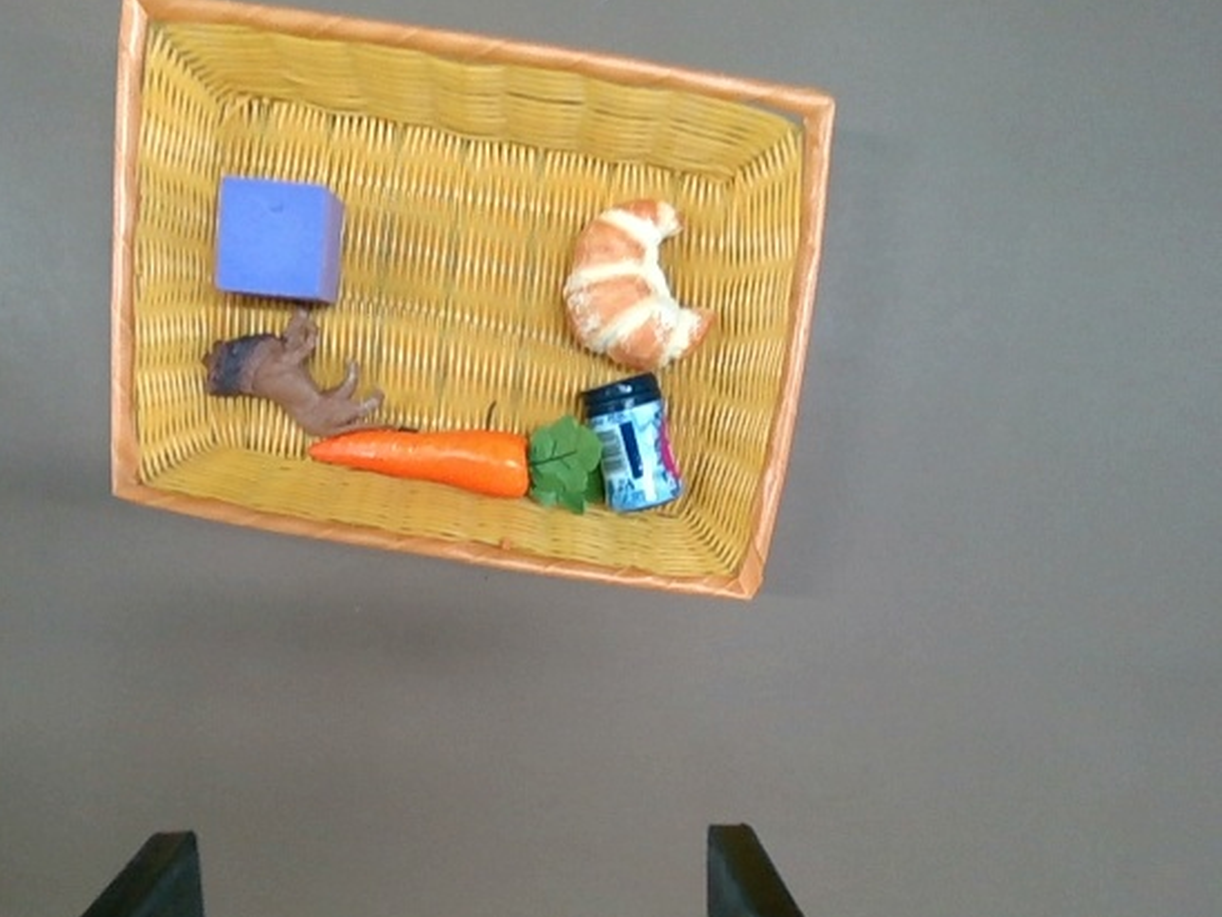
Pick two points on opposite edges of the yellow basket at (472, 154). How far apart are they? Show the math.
Actual span ≈ 39.8 cm
Edge pixels: (114, 247), (803, 347)
Span in the image = √((803 − 114)² + (347 − 247)²) = 696 px
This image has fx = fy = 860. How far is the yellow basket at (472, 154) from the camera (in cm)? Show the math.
Depth = focal length × actual span / span in the image = 860 × 39.8 / 696 = 49.2 cm
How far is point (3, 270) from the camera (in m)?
0.557
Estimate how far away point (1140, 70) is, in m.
0.524
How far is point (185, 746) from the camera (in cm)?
60.5
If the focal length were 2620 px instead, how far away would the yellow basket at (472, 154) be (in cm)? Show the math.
Depth = focal length × actual span / span in the image = 2620 × 39.8 / 696 = 149.8 cm
